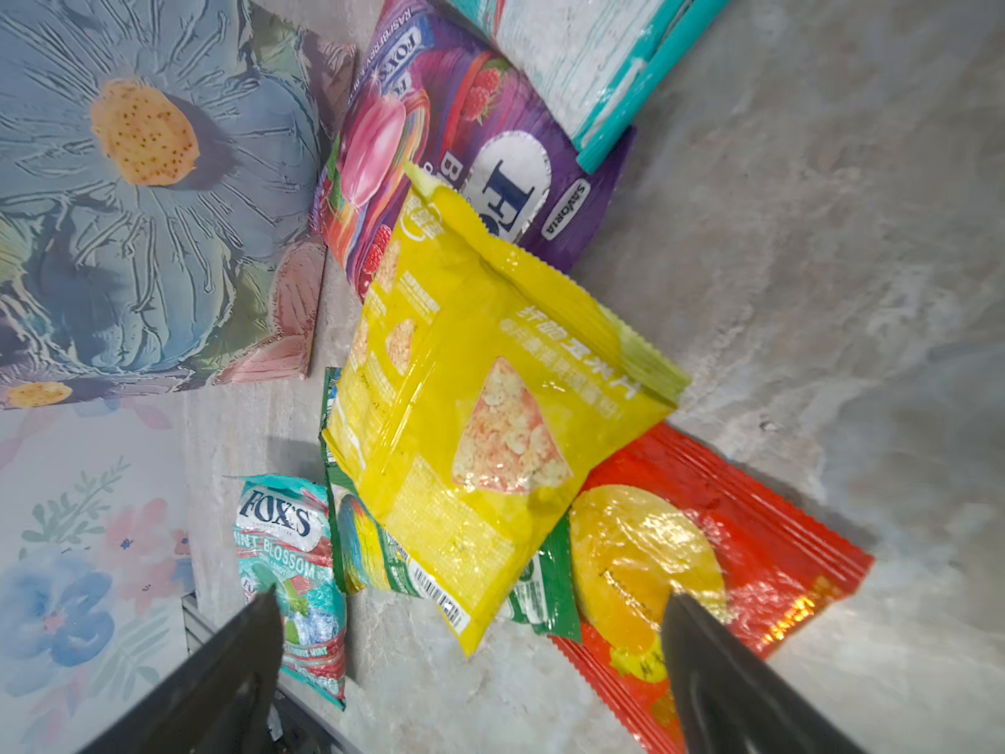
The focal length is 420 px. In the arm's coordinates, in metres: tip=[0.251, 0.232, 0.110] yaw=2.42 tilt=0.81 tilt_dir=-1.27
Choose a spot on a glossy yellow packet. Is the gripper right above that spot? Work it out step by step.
Glossy yellow packet: at (500, 383)
Where the gripper would land: (617, 509)
Gap right in the image ≈ -0.023 m
Gap up in the image ≈ 0.045 m
Image right, in the arm's axes = (cos(yaw), sin(yaw)) = (cos(2.42), sin(2.42)) = (-0.751, 0.661)
Image up, in the arm's axes = (-sin(yaw), cos(yaw)) = (-0.661, -0.751)
Move = gap right * image right + gap up * image up = -0.023 * (-0.751, 0.661) + 0.045 * (-0.661, -0.751) = (-0.012, -0.049) m
New position = tip + move = (0.251, 0.232) + (-0.012, -0.049) = (0.239, 0.183) m
Distance to move = sqrt((-0.012)^2 + (-0.049)^2) = 0.050 m
Lined up (within 0.02 m)? 0.050 >= 0.02, so no
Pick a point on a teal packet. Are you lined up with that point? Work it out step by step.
Teal packet: at (282, 524)
Where the gripper would land: (617, 509)
Gap right in the image ≈ -0.246 m
Gap up in the image ≈ -0.067 m
Image right, in the arm's axes = (cos(yaw), sin(yaw)) = (cos(2.42), sin(2.42)) = (-0.751, 0.661)
Image up, in the arm's axes = (-sin(yaw), cos(yaw)) = (-0.661, -0.751)
Move = gap right * image right + gap up * image up = -0.246 * (-0.751, 0.661) + (-0.067) * (-0.661, -0.751) = (0.229, -0.112) m
New position = tip + move = (0.251, 0.232) + (0.229, -0.112) = (0.480, 0.120) m
Distance to move = sqrt(0.229^2 + (-0.112)^2) = 0.255 m
Lined up (within 0.02 m)? 0.255 >= 0.02, so no
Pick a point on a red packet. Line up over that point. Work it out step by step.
Red packet: at (789, 563)
Where the gripper would land: (617, 509)
Gap right in the image ≈ 0.051 m
Gap up in the image ≈ -0.004 m
Image right, in the arm's axes = (cos(yaw), sin(yaw)) = (cos(2.42), sin(2.42)) = (-0.751, 0.661)
Image up, in the arm's axes = (-sin(yaw), cos(yaw)) = (-0.661, -0.751)
Move = gap right * image right + gap up * image up = 0.051 * (-0.751, 0.661) + (-0.004) * (-0.661, -0.751) = (-0.036, 0.037) m
New position = tip + move = (0.251, 0.232) + (-0.036, 0.037) = (0.215, 0.269) m
Distance to move = sqrt((-0.036)^2 + 0.037^2) = 0.052 m
Lined up to begin with (within 0.02 m)? 0.052 >= 0.02, so no
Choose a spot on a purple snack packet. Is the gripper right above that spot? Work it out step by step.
Purple snack packet: at (445, 108)
Where the gripper would land: (617, 509)
Gap right in the image ≈ -0.071 m
Gap up in the image ≈ 0.151 m
Image right, in the arm's axes = (cos(yaw), sin(yaw)) = (cos(2.42), sin(2.42)) = (-0.751, 0.661)
Image up, in the arm's axes = (-sin(yaw), cos(yaw)) = (-0.661, -0.751)
Move = gap right * image right + gap up * image up = -0.071 * (-0.751, 0.661) + 0.151 * (-0.661, -0.751) = (-0.046, -0.160) m
New position = tip + move = (0.251, 0.232) + (-0.046, -0.160) = (0.205, 0.072) m
Distance to move = sqrt((-0.046)^2 + (-0.160)^2) = 0.166 m
Lined up (within 0.02 m)? 0.166 >= 0.02, so no
